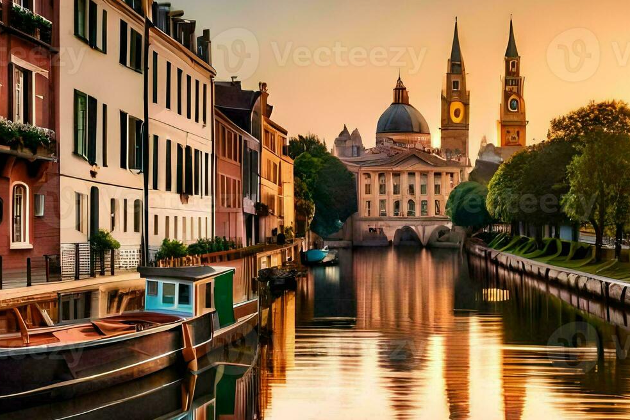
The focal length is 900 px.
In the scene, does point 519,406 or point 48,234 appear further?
point 48,234

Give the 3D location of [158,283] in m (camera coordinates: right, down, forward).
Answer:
(-3.75, 1.77, 21.46)

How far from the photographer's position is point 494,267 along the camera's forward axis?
76.7 meters

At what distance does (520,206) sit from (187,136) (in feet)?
114

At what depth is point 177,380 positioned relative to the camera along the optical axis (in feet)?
65.0

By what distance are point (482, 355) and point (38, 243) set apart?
43.5ft

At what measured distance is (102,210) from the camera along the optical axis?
31.6 m

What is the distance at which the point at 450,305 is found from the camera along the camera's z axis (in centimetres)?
4162

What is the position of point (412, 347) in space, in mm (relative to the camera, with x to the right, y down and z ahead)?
(2913, 4113, 27143)

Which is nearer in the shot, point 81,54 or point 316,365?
point 316,365

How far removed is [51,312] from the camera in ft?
68.9

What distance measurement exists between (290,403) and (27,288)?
7.00 m

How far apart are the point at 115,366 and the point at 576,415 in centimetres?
879

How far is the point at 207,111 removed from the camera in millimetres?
48404

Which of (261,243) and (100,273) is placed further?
(261,243)

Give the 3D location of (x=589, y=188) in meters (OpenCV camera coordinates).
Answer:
(15.70, -1.20, 52.33)

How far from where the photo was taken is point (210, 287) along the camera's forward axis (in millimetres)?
22060

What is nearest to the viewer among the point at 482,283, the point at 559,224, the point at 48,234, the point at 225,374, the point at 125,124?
the point at 225,374

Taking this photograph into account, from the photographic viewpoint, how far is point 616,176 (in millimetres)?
51797

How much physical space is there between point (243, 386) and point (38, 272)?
28.5ft

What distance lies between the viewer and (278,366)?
23.0 m

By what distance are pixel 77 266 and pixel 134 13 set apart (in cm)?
1302

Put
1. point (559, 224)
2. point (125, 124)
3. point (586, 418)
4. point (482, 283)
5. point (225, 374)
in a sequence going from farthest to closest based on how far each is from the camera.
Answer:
point (559, 224) → point (482, 283) → point (125, 124) → point (225, 374) → point (586, 418)
